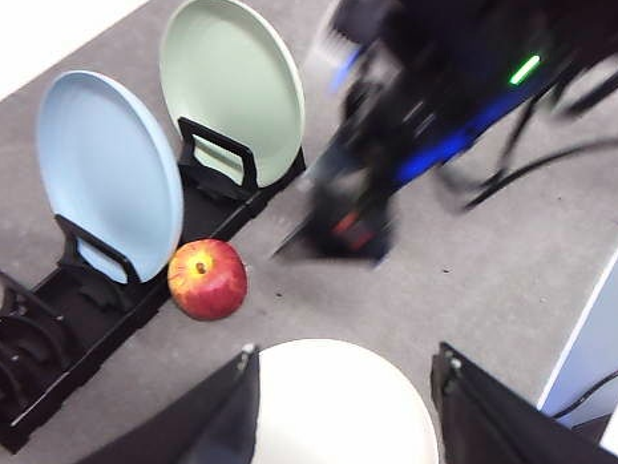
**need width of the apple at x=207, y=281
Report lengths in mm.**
Approximately 71 millimetres.

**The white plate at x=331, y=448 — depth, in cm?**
Approximately 49.1 centimetres.

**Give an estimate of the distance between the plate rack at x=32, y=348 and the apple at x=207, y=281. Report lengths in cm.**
Approximately 17.3 centimetres.

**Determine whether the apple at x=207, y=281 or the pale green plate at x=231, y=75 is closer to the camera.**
The apple.

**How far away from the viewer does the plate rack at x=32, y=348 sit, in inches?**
Approximately 21.6 inches.

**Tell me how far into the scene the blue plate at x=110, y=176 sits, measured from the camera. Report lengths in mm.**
Approximately 572 millimetres.

